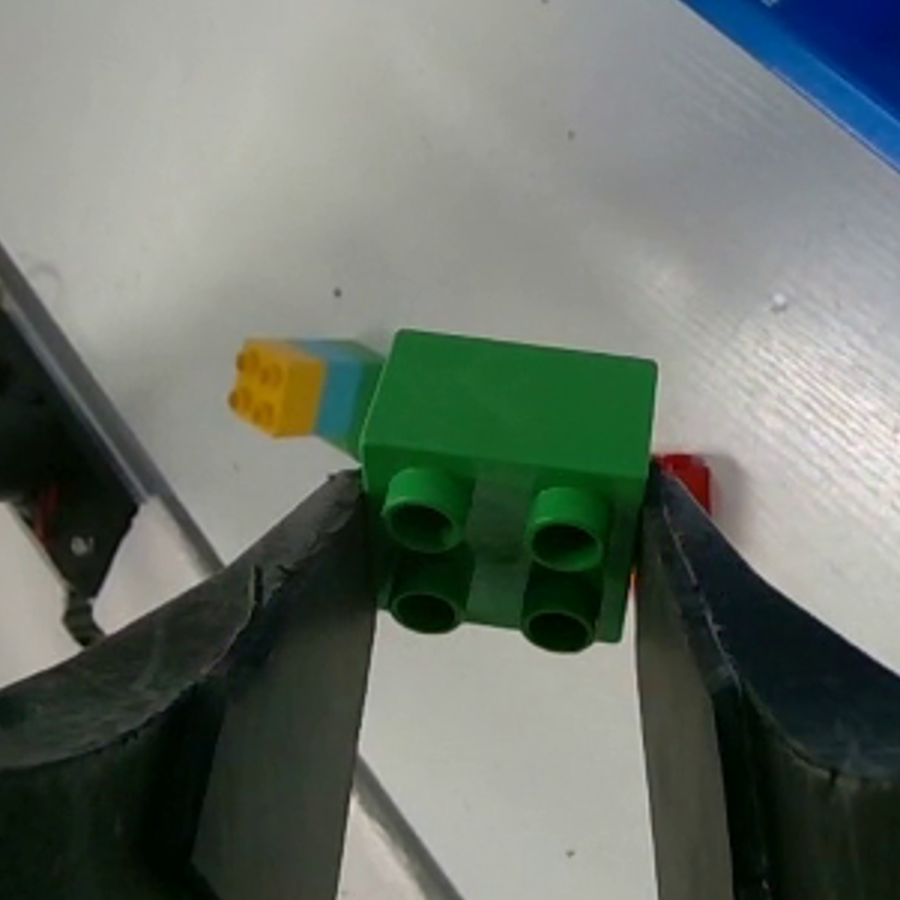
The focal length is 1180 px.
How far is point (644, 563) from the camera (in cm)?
11.9
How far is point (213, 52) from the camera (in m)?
0.59
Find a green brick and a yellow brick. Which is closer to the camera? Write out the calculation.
Green brick: at (506, 450), depth ≈ 12.8 cm
Yellow brick: at (279, 381), depth ≈ 46.1 cm
Comparison: 12.8 < 46.1
Closer: green brick
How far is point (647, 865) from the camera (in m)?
0.42
